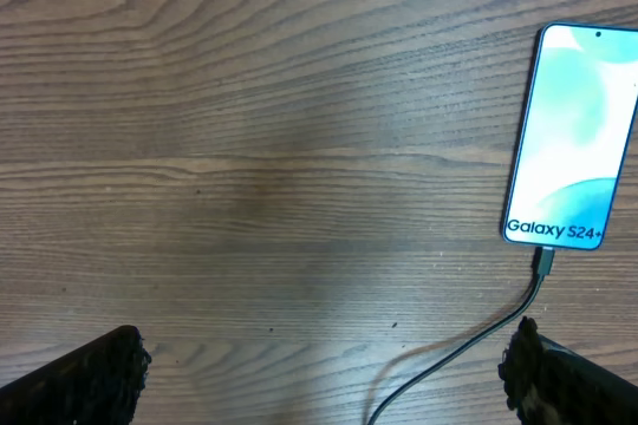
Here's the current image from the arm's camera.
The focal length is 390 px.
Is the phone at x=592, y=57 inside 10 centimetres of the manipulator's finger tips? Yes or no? no
